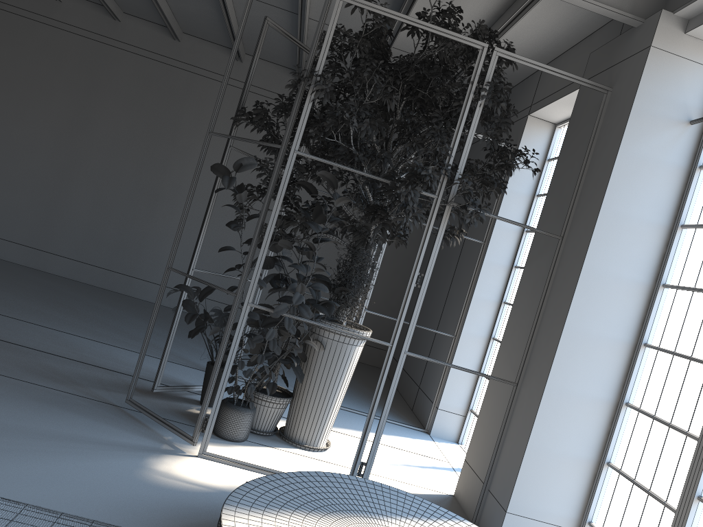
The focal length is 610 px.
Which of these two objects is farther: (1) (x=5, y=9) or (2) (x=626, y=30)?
(1) (x=5, y=9)

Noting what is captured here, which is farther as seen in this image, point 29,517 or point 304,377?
point 304,377

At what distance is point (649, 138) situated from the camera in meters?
4.12

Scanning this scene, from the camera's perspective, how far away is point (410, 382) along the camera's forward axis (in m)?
8.31

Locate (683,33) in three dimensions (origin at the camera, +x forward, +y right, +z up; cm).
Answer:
(411, 224, 156)

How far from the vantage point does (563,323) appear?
4.14 meters

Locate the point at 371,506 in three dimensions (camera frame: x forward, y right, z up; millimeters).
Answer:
(3365, 108, -1345)

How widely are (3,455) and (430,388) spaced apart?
487 cm

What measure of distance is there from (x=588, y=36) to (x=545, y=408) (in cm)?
367

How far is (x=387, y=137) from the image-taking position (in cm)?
525

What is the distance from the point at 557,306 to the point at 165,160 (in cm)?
739

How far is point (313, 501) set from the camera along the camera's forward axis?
10.5ft

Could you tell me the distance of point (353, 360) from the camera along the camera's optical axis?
518 cm

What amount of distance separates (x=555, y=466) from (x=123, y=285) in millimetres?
7724

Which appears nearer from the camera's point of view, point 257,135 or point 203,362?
point 203,362

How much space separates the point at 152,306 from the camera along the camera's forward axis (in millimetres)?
9604

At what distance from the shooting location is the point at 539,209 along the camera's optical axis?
21.9ft

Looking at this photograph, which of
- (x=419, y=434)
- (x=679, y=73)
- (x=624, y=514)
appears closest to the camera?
(x=624, y=514)

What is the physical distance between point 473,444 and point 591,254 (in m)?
1.91

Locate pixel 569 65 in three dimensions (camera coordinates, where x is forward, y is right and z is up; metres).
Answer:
(6.03, 2.16, 1.96)

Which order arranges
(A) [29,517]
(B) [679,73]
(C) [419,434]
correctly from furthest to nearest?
(C) [419,434] > (B) [679,73] > (A) [29,517]

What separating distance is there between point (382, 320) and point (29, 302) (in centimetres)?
534

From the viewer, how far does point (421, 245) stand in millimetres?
4387
